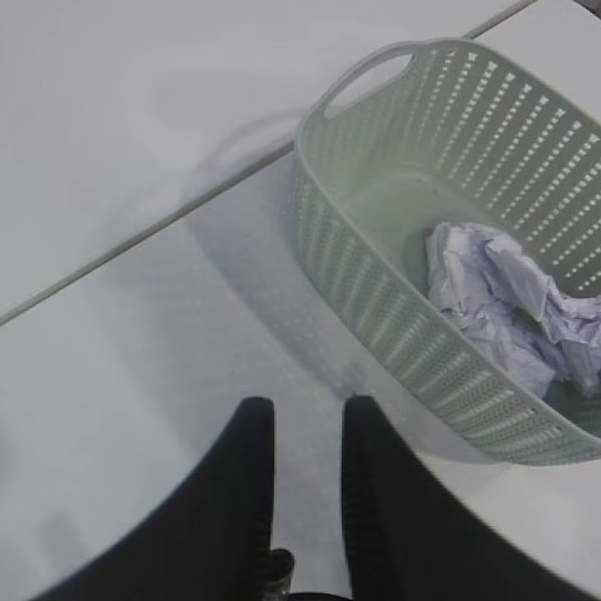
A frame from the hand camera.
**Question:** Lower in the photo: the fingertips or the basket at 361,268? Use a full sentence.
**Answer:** In the photo, the fingertips appear lower than the basket at 361,268.

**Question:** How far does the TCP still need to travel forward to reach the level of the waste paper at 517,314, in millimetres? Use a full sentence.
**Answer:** Ignoring sideways offset, the waste paper at 517,314 is ahead of the fingertips along the gripper's pointing direction by 214 millimetres.

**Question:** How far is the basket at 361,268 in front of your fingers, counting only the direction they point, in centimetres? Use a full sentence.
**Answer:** Depth-wise, along the approach, the basket at 361,268 lies in front of the fingers by 15.9 centimetres.

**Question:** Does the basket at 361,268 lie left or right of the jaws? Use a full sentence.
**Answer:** To reach the basket at 361,268, the hand has to go right.

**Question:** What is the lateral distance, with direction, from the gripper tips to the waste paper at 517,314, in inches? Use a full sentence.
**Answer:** The left-right offset of the waste paper at 517,314 with respect to the end effector is 4.7 inches right.

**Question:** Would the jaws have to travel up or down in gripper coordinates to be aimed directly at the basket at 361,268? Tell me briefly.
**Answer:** Shift down.

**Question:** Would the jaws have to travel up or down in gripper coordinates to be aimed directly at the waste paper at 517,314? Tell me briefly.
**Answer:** It's down.

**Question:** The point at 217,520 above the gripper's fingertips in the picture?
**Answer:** No.

